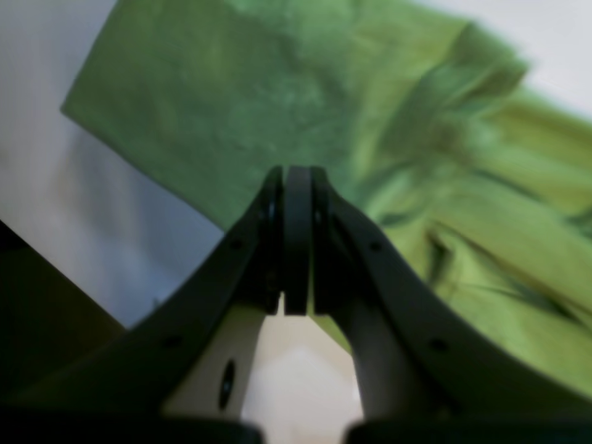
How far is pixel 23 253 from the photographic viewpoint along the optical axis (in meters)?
0.25

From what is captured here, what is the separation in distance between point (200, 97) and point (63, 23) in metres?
0.11

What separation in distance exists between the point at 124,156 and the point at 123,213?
1.37 inches

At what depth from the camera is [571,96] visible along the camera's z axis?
0.14 meters

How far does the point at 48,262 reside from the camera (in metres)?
0.25

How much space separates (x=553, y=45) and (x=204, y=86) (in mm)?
171

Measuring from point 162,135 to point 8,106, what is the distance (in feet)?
0.39

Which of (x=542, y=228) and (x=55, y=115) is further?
(x=55, y=115)

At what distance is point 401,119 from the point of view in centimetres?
16.5

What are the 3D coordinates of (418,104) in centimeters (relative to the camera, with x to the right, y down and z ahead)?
(5.9, -5.7, 16.2)

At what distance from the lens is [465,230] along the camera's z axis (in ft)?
0.53

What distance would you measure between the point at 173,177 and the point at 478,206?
16.6 cm

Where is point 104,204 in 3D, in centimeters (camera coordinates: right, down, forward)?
(-12.2, -1.1, 21.7)

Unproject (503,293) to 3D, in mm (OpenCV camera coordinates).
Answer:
(97, 33, 155)

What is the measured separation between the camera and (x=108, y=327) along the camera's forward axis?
233mm

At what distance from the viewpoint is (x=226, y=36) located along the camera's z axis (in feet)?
0.61

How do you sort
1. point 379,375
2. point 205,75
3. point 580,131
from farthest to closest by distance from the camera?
point 205,75
point 580,131
point 379,375

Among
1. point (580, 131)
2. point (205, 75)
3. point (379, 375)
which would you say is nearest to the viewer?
point (379, 375)

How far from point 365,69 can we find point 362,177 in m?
0.05

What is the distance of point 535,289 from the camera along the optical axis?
153 mm

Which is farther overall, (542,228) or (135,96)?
(135,96)

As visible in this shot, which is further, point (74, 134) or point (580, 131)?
point (74, 134)

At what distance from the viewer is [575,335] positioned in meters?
0.15
